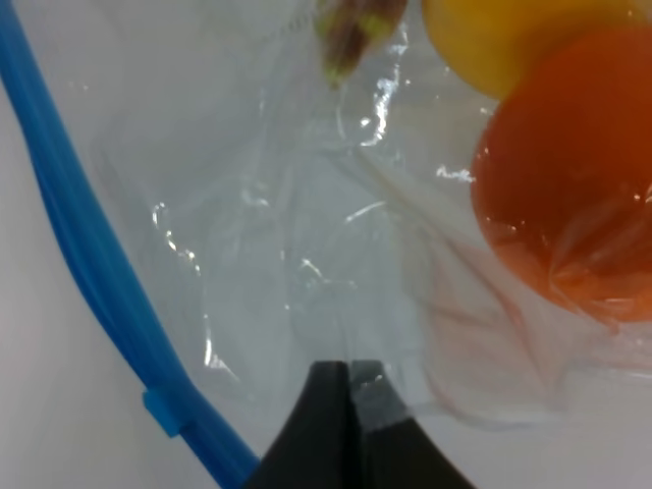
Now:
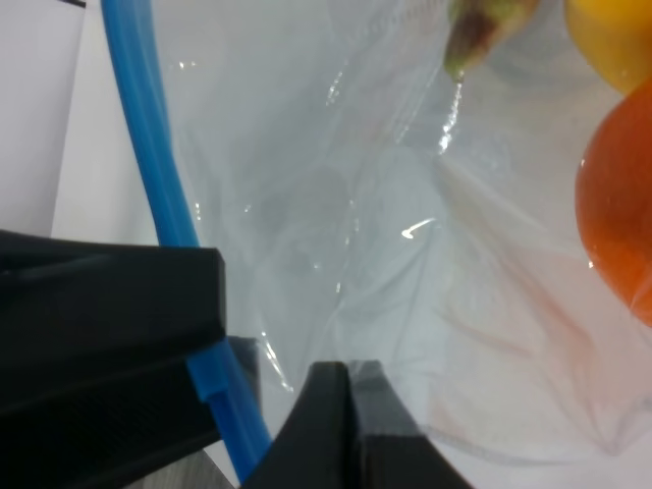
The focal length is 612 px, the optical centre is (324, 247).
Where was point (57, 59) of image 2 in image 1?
out of view
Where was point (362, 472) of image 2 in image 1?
on the gripper
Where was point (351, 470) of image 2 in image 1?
on the gripper
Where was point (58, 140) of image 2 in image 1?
out of view
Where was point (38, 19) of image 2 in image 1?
out of view
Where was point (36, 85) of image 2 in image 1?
out of view
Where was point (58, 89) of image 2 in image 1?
out of view
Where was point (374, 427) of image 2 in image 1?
on the gripper
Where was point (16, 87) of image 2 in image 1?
out of view
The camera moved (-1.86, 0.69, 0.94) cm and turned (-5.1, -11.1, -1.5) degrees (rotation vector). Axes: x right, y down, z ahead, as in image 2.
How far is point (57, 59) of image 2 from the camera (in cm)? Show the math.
Match in image 1: out of view, so can't triangulate
Depth by eye ≈ 61.1 cm
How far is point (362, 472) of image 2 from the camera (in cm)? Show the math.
Match in image 1: it moves with the camera, so can't triangulate
Depth by eye ≈ 8.9 cm
